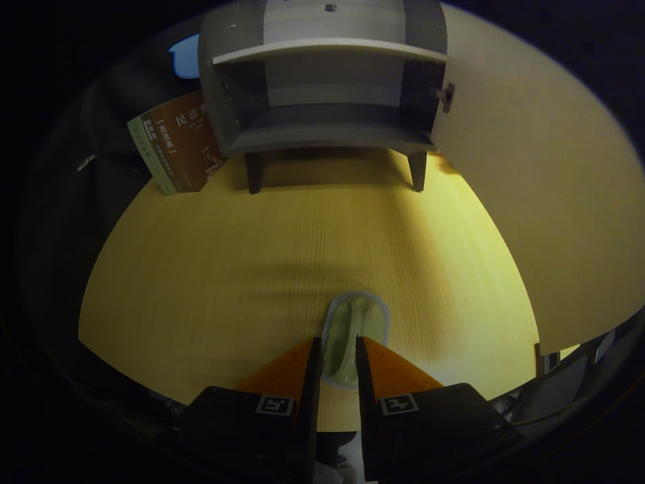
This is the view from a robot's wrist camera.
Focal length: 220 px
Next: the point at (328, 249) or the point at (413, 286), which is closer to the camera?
The point at (413, 286)

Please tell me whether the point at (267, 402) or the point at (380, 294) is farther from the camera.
The point at (380, 294)

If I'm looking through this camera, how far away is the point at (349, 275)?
20.9 centimeters

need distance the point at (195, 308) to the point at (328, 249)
15.9 centimeters

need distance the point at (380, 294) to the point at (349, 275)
3.7 centimeters

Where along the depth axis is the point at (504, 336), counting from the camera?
15.0 centimeters

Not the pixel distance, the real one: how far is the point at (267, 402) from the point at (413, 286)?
17.8 centimeters

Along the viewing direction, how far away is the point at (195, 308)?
19.2 centimeters

